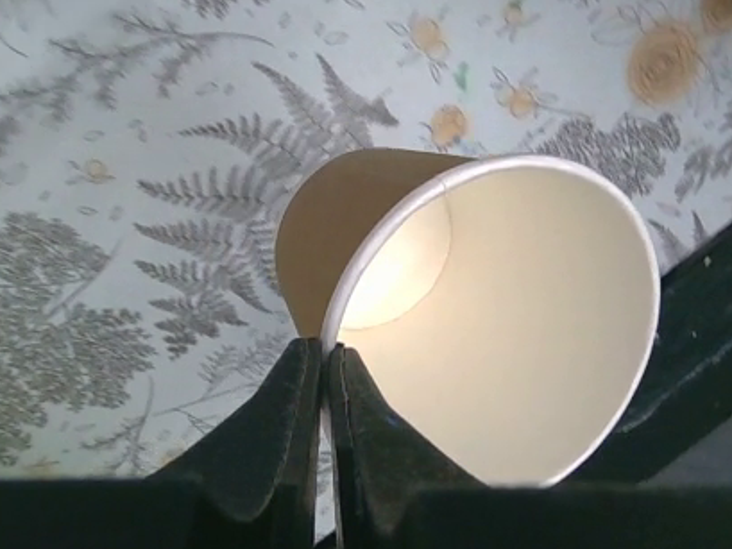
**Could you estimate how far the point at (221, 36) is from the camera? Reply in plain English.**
The point at (221, 36) sits 0.290 metres from the camera.

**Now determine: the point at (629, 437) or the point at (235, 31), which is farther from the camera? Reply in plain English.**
For the point at (629, 437) versus the point at (235, 31), the deeper object is the point at (629, 437).

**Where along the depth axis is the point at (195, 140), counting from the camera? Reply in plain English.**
The photo places the point at (195, 140) at a depth of 0.303 metres.

